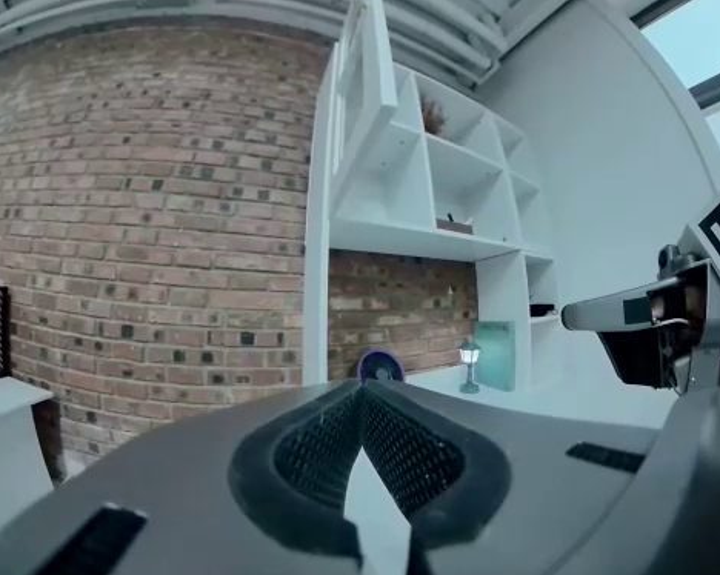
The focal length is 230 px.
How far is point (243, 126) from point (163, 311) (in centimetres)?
69.0

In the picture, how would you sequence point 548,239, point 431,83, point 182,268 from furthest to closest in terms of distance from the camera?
point 548,239 > point 431,83 > point 182,268

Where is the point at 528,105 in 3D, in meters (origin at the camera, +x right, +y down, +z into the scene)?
(1.005, -1.047, 0.943)

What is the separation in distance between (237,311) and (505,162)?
110.8 cm

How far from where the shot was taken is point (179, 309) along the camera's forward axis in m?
0.588

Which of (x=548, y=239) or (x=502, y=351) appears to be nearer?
(x=502, y=351)

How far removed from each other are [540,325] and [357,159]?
41.10 inches

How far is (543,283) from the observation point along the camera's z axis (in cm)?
86.7

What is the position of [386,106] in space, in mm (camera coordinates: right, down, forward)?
(27, -177, 188)

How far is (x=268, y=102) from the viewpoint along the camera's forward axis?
71.9 centimetres

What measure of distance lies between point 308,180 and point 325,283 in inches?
19.64

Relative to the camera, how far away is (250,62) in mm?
690

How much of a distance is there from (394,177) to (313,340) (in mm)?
600

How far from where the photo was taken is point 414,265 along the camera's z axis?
91.1 cm

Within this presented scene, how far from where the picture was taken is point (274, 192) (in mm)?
718

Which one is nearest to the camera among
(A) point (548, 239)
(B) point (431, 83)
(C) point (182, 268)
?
(C) point (182, 268)

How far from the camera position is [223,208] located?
65.2 cm

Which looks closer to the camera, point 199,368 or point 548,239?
point 199,368

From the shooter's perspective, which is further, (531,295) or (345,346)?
(531,295)

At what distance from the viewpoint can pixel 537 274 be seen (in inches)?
35.10

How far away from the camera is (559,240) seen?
35.19 inches

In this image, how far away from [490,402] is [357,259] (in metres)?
0.658

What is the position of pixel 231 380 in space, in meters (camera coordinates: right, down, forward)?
(-0.382, 0.287, 0.632)
